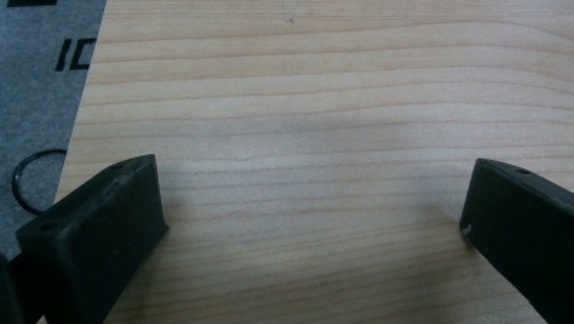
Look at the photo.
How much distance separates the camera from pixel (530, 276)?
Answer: Around 6.8 centimeters.
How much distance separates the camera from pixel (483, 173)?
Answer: Around 7.9 centimeters.
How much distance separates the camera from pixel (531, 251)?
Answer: Around 6.7 centimeters.
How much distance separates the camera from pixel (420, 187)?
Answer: Around 10.4 centimeters.
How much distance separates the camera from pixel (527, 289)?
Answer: Around 6.9 centimeters.
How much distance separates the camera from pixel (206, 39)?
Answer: Around 12.8 centimeters.
